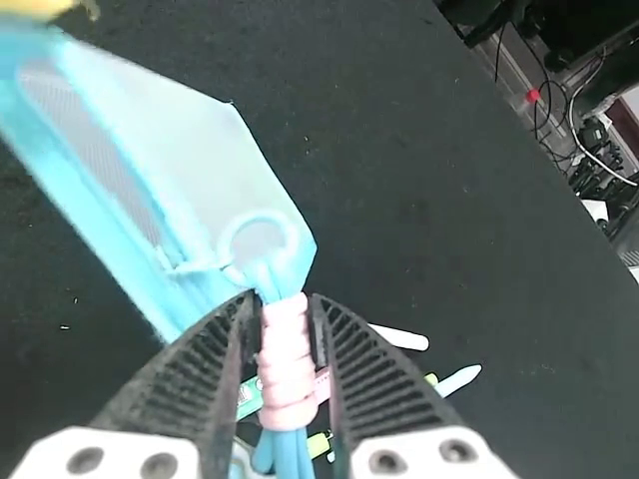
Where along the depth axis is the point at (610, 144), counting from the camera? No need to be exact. approximately 150cm
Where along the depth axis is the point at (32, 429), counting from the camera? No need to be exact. approximately 26cm
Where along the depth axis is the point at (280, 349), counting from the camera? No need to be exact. approximately 13cm
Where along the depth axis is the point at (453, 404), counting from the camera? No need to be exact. approximately 36cm
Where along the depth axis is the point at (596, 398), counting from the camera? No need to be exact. approximately 40cm
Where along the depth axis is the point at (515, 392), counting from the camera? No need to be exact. approximately 38cm
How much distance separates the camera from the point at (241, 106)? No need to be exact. approximately 34cm
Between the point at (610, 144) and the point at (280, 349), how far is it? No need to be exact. approximately 172cm
